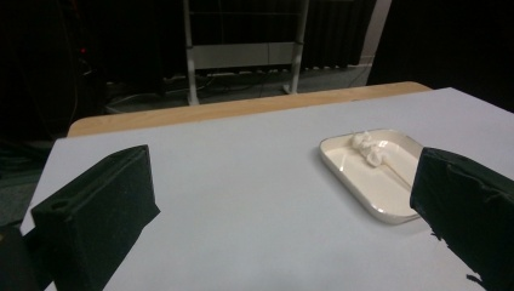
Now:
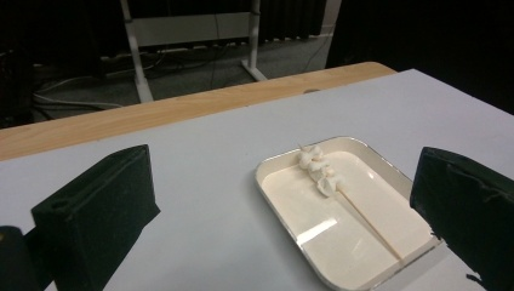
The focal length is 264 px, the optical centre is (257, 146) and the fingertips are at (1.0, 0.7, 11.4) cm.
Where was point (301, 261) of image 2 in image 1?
[356, 202]
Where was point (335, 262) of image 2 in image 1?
[383, 199]
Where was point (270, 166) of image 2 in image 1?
[331, 143]
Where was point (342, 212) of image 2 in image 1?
[387, 179]
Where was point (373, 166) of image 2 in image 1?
[411, 151]
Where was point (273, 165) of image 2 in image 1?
[332, 143]
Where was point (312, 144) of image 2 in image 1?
[362, 132]
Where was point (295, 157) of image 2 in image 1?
[348, 140]
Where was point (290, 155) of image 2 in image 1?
[345, 138]
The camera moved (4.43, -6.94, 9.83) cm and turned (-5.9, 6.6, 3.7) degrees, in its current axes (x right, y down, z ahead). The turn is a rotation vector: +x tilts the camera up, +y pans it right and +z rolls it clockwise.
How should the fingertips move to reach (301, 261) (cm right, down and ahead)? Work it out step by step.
In image 1: (356, 202)
Lens distortion: small
Without the rotation = (356, 202) rotated by (5.9, -6.6, -3.7) degrees = (324, 167)
Shift in y = 167 - 261 = -94 px
Pixels from centre = 167 - 146 = 21 px
Depth = (focal length * move down - pixels from centre * move ahead) / shift = (264 * (-6.94) - 21 * 9.83) / (-94) = (-1832.16 - 206.43) / (-94) = -2038.59 / (-94) = 21.7 cm
Right of the camera = (x - centre x) * depth / focal length = (301 - 257) * 21.7 / 264 = 3.6 cm
Down from the camera = (y - centre y) * depth / focal length = (261 - 146) * 21.7 / 264 = 9.5 cm
Offset = (right, down, depth) - fingertips = (3.6, 9.5, 21.7) - (1.0, 0.7, 11.4) = (2.6, 8.8, 10.3) cm
Between the fingers? no
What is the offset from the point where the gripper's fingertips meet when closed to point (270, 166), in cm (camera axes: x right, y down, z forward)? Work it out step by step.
In image 1: (331, 143)
Lens distortion: small
Without the rotation = (331, 143) rotated by (5.9, -6.6, -3.7) degrees = (298, 112)
Shift in y = 112 - 166 = -54 px
Pixels from centre = 112 - 146 = -34 px
Depth = (focal length * move down - pixels from centre * move ahead) / shift = (264 * (-6.94) - (-34) * 9.83) / (-54) = (-1832.16 - (-334.22)) / (-54) = -1497.94 / (-54) = 27.7 cm
Right of the camera: about 1.5 cm
Down from the camera: about 2.2 cm
Offset = (right, down, depth) - fingertips = (1.5, 2.2, 27.7) - (1.0, 0.7, 11.4) = (0.5, 1.5, 16.3) cm
Between the fingers? no
